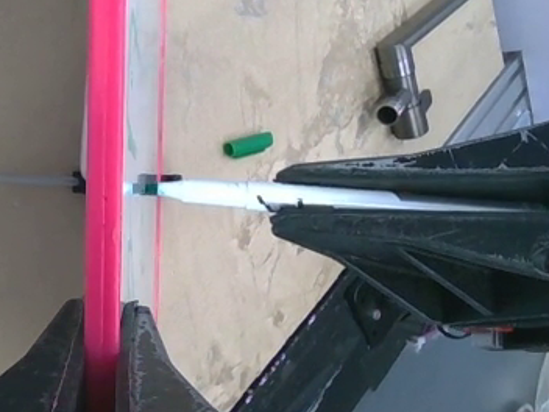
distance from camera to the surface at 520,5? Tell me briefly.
79.0 centimeters, roughly.

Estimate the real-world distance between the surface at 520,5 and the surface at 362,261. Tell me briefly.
Close to 64.1 centimeters.

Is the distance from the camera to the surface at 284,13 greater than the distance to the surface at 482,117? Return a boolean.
False

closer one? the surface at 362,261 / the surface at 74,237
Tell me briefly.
Pretty sure it's the surface at 362,261.

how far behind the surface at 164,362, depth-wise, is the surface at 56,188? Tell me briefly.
My estimate is 26.7 centimeters.

